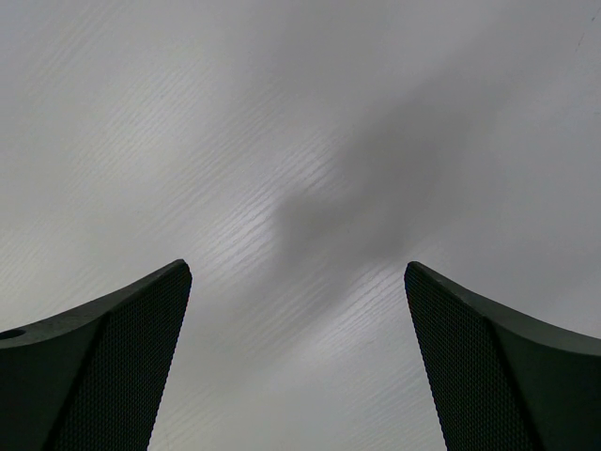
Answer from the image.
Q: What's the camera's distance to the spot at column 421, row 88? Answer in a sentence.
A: The camera is 210 mm from the spot at column 421, row 88.
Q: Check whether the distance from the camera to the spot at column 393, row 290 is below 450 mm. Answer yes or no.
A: yes
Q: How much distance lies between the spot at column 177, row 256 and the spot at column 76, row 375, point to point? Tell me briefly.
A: 172 mm or so.
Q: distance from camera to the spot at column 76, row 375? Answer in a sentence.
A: I'd estimate 77 mm.
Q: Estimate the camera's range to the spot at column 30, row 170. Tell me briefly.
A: 249 mm from the camera.
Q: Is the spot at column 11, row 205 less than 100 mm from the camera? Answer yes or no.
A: no
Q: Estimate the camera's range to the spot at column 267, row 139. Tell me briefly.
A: Around 225 mm.
